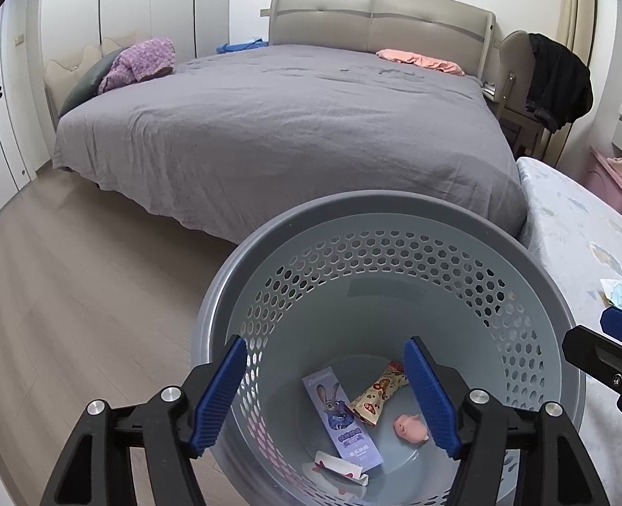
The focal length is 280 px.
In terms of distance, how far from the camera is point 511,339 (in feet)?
0.635

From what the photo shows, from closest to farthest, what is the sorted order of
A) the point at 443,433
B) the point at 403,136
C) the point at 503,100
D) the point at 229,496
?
1. the point at 443,433
2. the point at 403,136
3. the point at 229,496
4. the point at 503,100

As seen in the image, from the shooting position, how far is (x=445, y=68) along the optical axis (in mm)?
1378

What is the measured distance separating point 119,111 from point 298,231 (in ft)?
2.436

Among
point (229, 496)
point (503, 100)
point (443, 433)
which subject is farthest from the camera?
point (503, 100)

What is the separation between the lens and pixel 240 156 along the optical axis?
0.412m

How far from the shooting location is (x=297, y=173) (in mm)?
376

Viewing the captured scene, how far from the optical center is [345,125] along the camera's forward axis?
345 mm

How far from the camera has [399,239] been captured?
254 millimetres

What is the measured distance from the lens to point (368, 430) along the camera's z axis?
30.7 centimetres

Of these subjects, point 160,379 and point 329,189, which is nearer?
point 329,189

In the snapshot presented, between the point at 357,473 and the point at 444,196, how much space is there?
0.332 meters

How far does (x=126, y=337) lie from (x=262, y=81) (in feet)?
2.450

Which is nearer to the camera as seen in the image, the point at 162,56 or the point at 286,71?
the point at 286,71

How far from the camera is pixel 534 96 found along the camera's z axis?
83.3 centimetres

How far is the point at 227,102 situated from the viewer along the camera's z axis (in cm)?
43.3

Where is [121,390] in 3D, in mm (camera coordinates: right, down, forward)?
(-490, 337, 521)

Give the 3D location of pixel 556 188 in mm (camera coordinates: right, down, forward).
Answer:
(433, -124, 342)

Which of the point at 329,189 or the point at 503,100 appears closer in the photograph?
the point at 329,189

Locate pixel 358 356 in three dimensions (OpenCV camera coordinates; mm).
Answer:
(65, 141, 360)

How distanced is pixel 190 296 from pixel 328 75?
2.381 ft

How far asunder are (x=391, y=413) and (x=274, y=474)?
273 mm

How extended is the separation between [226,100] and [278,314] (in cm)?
40.9
